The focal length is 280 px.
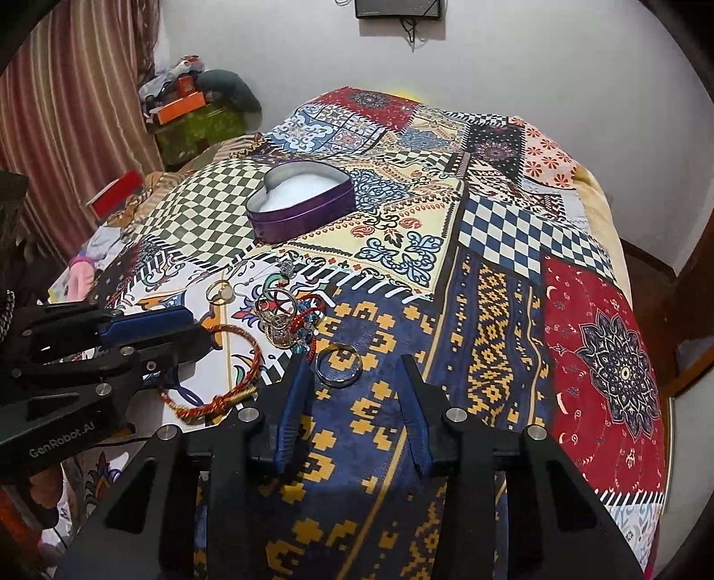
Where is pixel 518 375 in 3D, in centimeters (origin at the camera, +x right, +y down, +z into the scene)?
(9.1, 4.3, 12.3)

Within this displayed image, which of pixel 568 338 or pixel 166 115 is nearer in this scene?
pixel 568 338

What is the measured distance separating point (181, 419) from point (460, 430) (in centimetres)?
11.2

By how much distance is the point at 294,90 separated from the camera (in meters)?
1.256

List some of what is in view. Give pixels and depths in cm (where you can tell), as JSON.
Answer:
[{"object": "patchwork quilt", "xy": [491, 290], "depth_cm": 18.1}, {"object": "plain silver ring", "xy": [339, 364]}]

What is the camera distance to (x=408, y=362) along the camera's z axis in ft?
0.362

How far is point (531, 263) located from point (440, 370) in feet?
0.505

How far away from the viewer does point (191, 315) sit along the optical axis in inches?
5.69

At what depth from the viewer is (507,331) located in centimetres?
15.8

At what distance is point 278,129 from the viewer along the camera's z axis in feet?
1.553

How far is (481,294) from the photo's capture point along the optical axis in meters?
0.175

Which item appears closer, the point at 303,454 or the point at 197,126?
the point at 303,454

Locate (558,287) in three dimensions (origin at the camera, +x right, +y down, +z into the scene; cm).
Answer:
(18.3, -0.6, 18.8)

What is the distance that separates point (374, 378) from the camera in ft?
0.401

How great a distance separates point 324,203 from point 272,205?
0.051 meters

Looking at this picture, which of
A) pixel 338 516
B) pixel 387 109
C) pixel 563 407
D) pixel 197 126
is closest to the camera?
pixel 338 516

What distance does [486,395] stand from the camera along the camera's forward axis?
0.109 m

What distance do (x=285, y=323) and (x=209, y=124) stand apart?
65.90 inches
